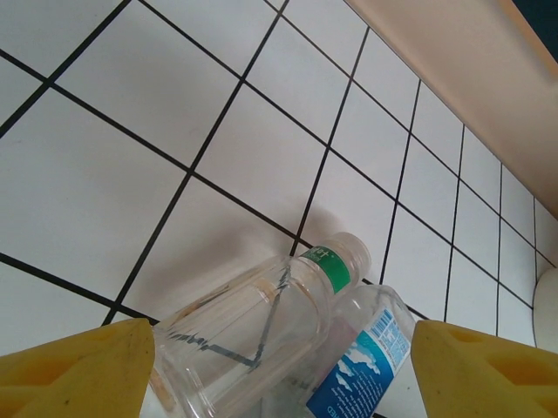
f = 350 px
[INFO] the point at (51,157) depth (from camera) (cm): 19.9
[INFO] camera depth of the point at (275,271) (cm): 20.9
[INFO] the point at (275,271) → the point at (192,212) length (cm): 7.4
